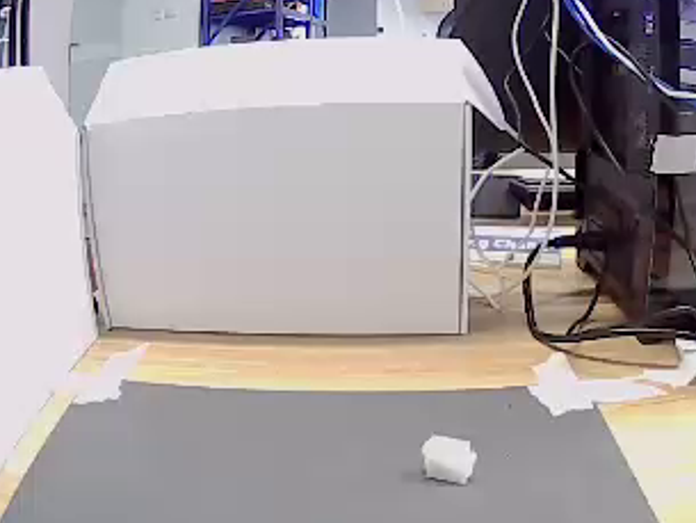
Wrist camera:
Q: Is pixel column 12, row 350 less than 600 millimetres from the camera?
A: Yep
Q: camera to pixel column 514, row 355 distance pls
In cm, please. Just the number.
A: 50.2
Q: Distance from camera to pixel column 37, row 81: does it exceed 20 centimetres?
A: Yep
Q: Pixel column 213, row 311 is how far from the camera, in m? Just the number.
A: 0.558
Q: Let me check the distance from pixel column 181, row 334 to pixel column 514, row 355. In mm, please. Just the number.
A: 293
